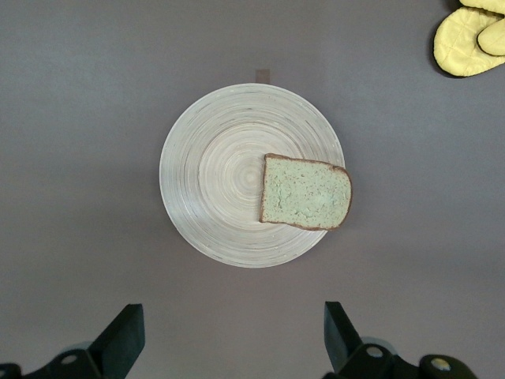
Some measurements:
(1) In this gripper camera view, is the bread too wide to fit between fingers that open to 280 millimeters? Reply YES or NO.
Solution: NO
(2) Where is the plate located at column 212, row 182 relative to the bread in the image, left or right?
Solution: left
